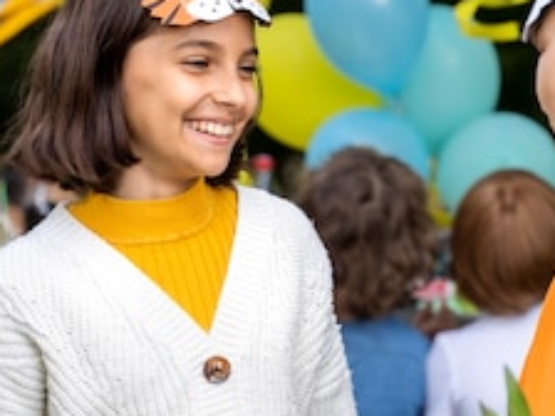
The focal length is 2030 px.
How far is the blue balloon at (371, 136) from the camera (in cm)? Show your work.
Endpoints: (306, 147), (430, 159)
True size ≈ 34.0 cm
Size in the image = √((430 − 306)² + (159 − 147)²) = 125 px
Distance = focal length × true size ÷ size in the image = 2030 × 34.0 ÷ 125 = 552.2 cm
